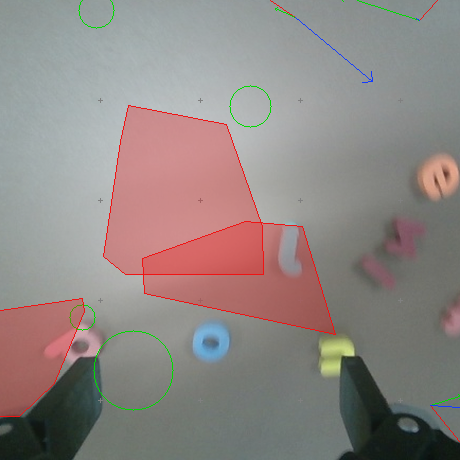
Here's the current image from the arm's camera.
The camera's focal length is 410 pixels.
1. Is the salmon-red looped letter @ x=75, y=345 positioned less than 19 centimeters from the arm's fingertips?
Yes.
